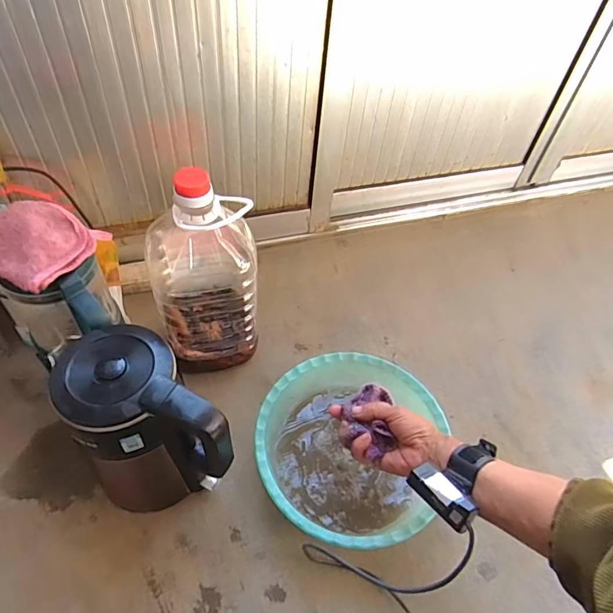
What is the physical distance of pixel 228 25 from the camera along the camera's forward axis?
0.658 m

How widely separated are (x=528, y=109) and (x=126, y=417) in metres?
1.024

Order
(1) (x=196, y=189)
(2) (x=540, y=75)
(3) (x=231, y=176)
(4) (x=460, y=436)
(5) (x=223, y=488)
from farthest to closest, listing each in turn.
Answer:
1. (2) (x=540, y=75)
2. (3) (x=231, y=176)
3. (4) (x=460, y=436)
4. (5) (x=223, y=488)
5. (1) (x=196, y=189)

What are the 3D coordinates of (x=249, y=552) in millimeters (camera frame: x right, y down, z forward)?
(-76, 331, 610)

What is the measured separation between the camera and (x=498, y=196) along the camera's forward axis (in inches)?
46.17

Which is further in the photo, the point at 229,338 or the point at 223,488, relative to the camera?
the point at 229,338

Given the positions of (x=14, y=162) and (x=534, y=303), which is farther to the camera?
(x=534, y=303)

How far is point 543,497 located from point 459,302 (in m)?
0.534

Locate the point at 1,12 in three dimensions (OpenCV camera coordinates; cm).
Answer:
(-37.8, -36.4, 56.1)

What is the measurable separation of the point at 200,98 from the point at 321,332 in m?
0.447

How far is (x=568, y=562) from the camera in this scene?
1.242 ft

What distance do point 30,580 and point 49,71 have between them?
0.673 metres

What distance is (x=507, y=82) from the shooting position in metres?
0.940

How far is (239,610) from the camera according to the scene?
56.7 cm

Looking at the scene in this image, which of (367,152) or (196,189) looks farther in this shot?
(367,152)

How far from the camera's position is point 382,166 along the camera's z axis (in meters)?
1.004

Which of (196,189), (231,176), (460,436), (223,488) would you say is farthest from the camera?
(231,176)

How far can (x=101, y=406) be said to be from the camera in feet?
1.523

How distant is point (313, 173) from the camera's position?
0.900 m

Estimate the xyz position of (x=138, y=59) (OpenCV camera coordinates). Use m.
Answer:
(-0.240, -0.352, 0.645)

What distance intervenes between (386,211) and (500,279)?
30.0cm

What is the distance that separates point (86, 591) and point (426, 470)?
45.7 cm

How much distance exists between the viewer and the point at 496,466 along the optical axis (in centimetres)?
47.2
